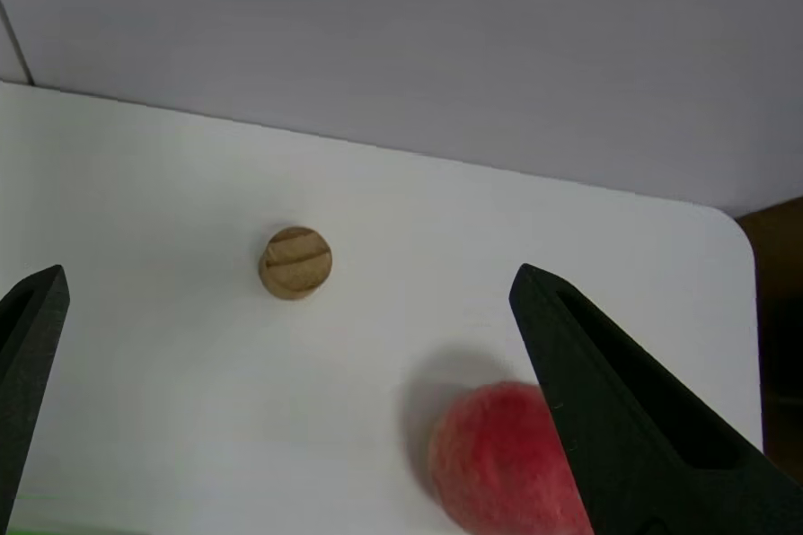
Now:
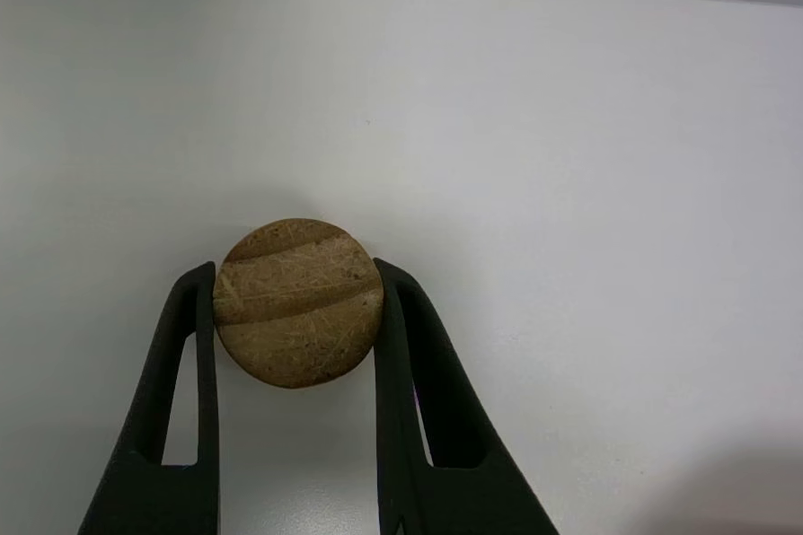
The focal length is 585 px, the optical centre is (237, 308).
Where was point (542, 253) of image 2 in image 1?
[370, 257]
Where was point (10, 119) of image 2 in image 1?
[131, 181]
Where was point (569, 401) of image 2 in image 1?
[384, 326]
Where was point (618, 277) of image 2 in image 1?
[405, 271]
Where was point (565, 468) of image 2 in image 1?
[383, 358]
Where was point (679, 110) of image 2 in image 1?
[428, 201]
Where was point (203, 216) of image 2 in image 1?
[216, 230]
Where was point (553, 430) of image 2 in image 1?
[377, 339]
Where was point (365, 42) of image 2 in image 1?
[291, 162]
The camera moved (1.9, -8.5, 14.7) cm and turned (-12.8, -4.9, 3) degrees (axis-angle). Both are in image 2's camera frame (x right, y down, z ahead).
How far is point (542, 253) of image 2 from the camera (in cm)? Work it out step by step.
Match in image 1: (370, 257)
Lens distortion: small
Corrected for the turn = (370, 257) rotated by (12.8, 4.9, -3) degrees = (425, 108)
Disparity in y = 108 − 253 = -145 px
Pixels from centre = 108 − 308 = -200 px
Depth = (focal length × move down − pixels from centre × move ahead) / disparity = (585 × (-8.5) − (-200) × 14.7) / (-145) = (-4972.5 − (-2940)) / (-145) = -2032.5 / (-145) = 14.0 cm
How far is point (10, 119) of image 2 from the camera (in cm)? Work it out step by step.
Match in image 1: (131, 181)
Lens distortion: small
Corrected for the turn = (131, 181) rotated by (12.8, 4.9, -3) degrees = (166, 42)
Disparity in x = 166 − 10 = 156 px
Pixels from centre = 166 − 237 = -71 px
Depth = (focal length × move right − pixels from centre × move ahead) / disparity = (585 × 1.9 − (-71) × 14.7) / 156 = (1111.5 − (-1043.7)) / 156 = 2155.2 / 156 = 13.8 cm
